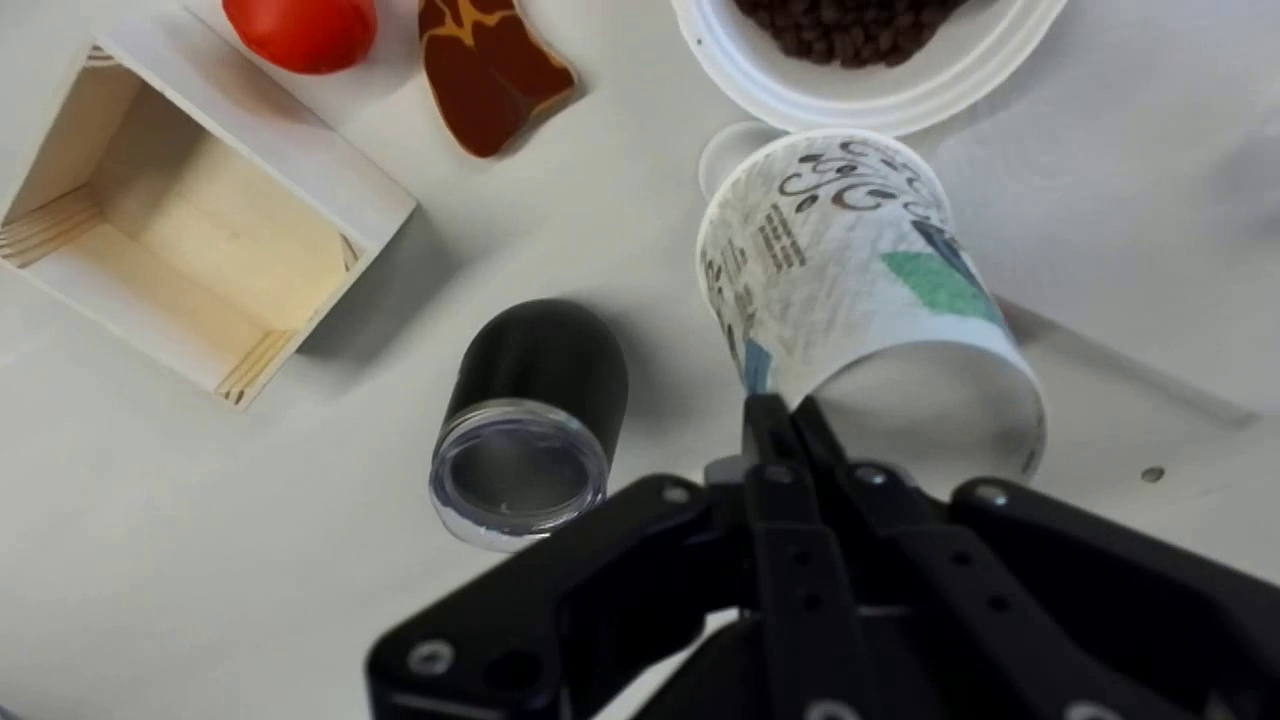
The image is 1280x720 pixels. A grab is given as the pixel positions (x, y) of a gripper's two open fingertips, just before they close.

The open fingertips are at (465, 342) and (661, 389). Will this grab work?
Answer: No

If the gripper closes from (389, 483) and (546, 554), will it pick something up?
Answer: No

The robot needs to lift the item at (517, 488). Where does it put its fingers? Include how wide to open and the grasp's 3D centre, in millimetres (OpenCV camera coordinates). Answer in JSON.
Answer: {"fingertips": [[436, 411], [618, 457]], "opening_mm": 90, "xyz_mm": [-56, 35, 355]}

